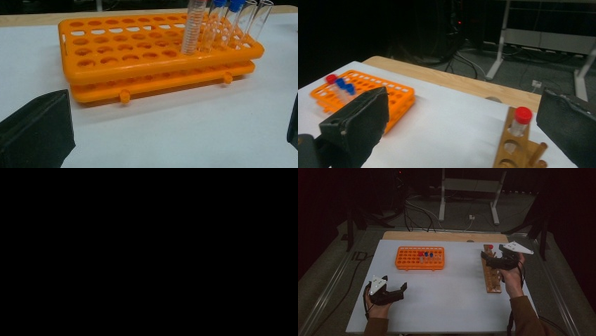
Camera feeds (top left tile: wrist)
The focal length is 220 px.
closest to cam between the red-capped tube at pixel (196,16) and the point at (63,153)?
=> The point at (63,153) sits closer.
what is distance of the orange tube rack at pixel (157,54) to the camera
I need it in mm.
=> 248mm, roughly.
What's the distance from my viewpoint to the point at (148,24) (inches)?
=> About 12.0in from the camera.
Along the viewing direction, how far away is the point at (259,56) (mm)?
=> 279mm, roughly.
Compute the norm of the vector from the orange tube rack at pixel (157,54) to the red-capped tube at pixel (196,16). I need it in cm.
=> Looks like 5.8cm.
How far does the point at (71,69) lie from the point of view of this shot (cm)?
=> About 21.5cm.
